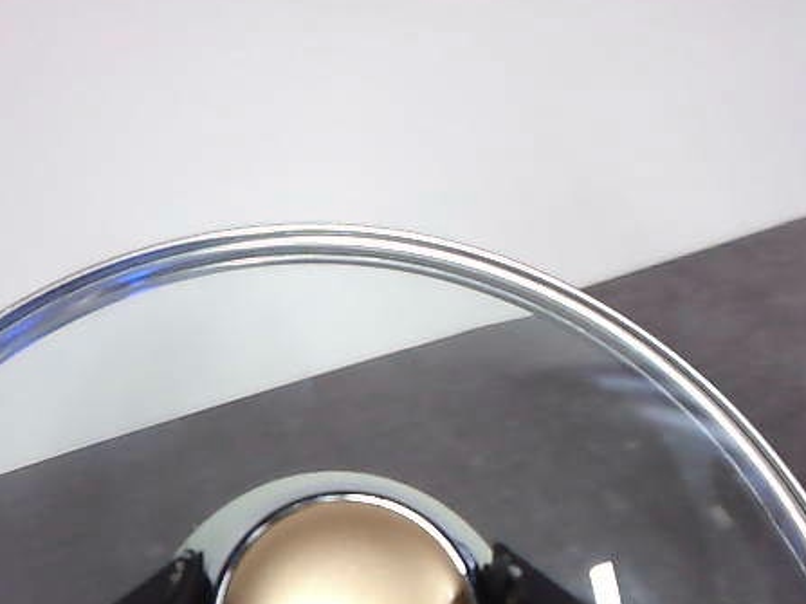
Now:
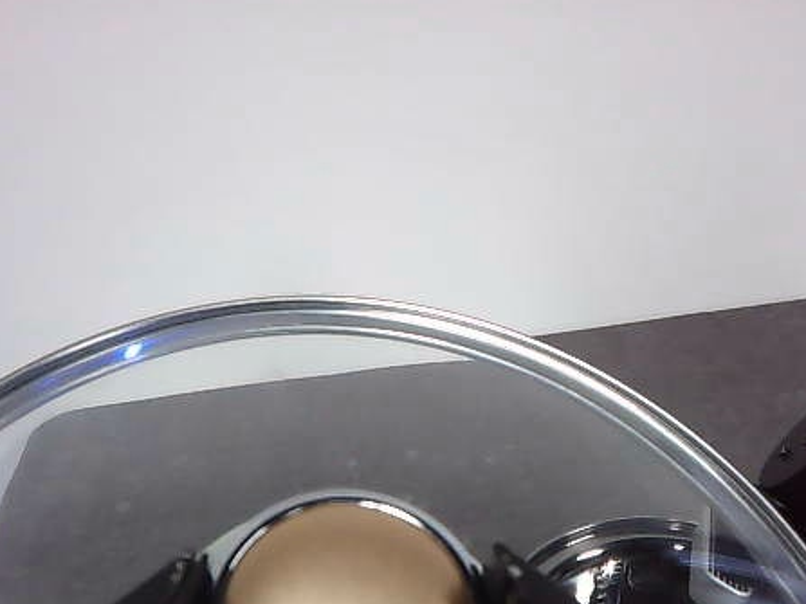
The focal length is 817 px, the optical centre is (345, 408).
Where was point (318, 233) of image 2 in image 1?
hidden
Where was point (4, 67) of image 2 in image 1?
out of view
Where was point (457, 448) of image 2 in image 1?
hidden
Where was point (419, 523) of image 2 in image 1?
moved
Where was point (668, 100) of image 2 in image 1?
[423, 125]
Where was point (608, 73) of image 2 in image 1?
[359, 104]
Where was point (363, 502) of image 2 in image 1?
moved
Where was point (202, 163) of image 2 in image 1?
out of view
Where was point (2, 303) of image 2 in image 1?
out of view
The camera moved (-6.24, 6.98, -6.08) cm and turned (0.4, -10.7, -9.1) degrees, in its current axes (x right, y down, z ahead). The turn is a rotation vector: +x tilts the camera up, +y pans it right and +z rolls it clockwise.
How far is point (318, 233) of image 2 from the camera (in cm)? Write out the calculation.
Match in image 1: hidden, so can't triangulate
Estimated depth ≈ 89.8 cm
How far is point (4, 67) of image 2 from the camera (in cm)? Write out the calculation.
Match in image 1: out of view, so can't triangulate
Estimated depth ≈ 76.0 cm
